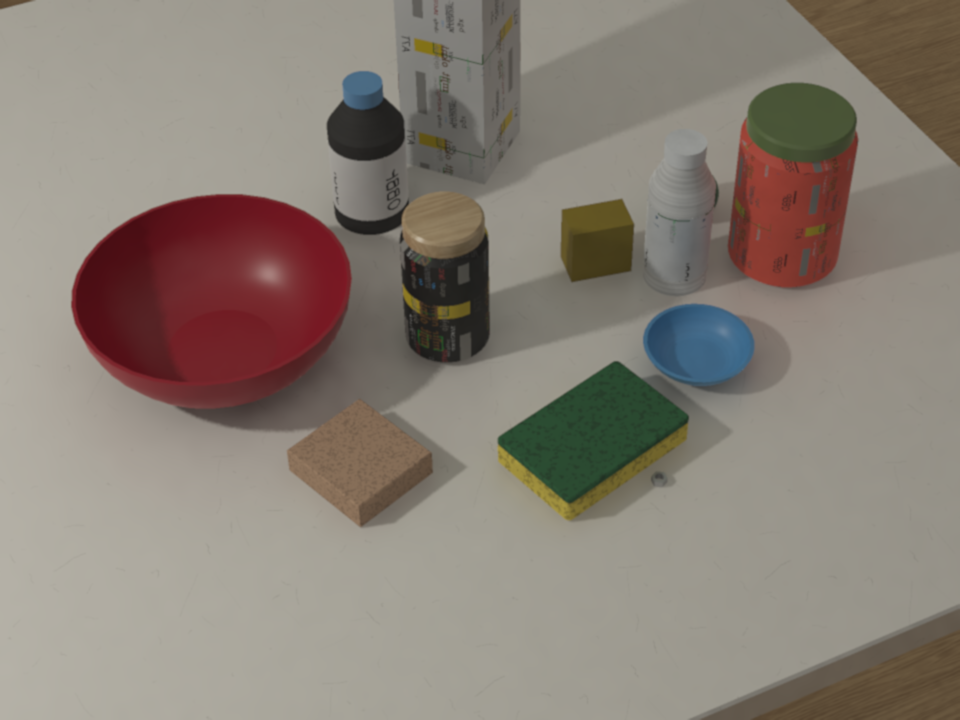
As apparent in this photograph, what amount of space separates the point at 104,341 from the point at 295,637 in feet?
0.92

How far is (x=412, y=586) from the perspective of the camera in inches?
45.45

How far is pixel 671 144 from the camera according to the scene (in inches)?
49.79

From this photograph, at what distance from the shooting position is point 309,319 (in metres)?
1.31

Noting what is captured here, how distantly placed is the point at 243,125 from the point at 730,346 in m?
0.47

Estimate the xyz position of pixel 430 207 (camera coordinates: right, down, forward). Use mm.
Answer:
(-34, -106, 1236)

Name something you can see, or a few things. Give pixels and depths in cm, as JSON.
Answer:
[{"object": "bottle", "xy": [367, 157], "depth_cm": 133.9}, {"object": "jar", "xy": [792, 184], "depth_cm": 126.8}]

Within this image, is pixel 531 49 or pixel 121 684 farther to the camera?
pixel 531 49

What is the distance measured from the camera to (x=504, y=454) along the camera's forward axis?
1212mm

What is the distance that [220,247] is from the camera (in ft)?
4.40

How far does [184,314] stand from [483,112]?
0.28 m

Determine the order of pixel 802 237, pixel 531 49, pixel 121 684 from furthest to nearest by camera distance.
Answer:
1. pixel 531 49
2. pixel 802 237
3. pixel 121 684

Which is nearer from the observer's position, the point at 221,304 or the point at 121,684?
the point at 121,684

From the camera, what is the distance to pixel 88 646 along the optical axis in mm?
1125

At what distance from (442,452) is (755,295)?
0.28m

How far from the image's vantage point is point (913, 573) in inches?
45.52

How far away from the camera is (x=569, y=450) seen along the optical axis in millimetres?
1202

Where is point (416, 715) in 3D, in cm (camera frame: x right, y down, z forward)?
(-3.9, 21.6, 108.6)
